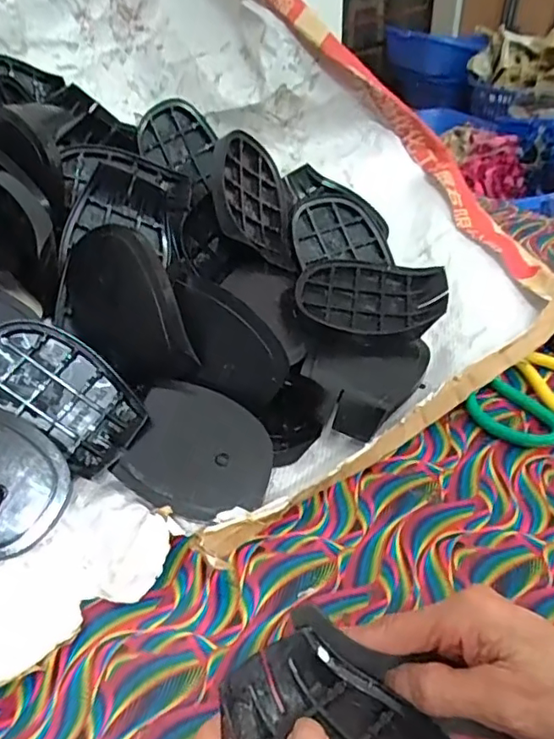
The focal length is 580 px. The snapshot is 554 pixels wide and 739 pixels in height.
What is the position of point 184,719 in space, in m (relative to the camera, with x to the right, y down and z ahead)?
(-0.049, 0.184, 0.306)

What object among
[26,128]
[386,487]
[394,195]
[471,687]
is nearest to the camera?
[471,687]

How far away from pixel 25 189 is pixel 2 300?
3.52 inches

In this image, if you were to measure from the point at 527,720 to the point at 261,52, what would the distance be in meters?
0.624

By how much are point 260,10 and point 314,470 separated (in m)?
0.472

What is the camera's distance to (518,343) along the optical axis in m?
0.497

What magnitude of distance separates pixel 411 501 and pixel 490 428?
96mm

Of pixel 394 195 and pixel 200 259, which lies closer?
pixel 200 259

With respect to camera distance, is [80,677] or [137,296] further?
[137,296]

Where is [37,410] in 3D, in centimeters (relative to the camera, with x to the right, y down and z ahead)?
(-17.3, 2.9, 41.8)

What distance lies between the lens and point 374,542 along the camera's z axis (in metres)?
0.382

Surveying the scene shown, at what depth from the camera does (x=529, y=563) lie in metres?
0.368

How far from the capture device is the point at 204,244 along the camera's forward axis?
55.4 cm

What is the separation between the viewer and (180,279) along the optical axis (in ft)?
1.406

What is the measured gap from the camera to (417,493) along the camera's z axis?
413 mm

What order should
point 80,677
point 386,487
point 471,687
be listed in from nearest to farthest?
point 471,687, point 80,677, point 386,487

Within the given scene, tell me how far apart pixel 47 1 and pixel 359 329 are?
0.526 m

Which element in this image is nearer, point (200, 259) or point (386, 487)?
point (386, 487)

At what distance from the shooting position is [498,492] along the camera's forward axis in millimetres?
409

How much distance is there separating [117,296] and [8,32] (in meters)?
0.413

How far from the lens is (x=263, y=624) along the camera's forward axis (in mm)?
341

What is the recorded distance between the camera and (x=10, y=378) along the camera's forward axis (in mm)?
416

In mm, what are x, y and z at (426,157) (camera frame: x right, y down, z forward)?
(173, -245, 677)
